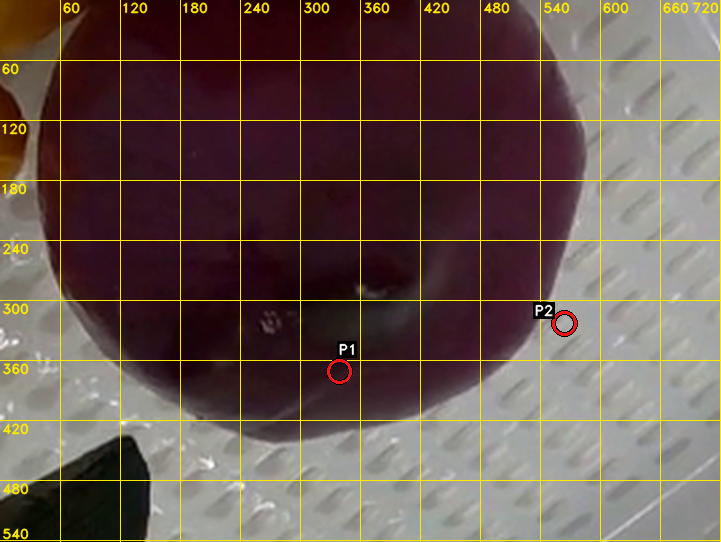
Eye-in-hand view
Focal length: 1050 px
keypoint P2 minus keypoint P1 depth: 85 mm.
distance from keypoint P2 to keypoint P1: 98 mm.
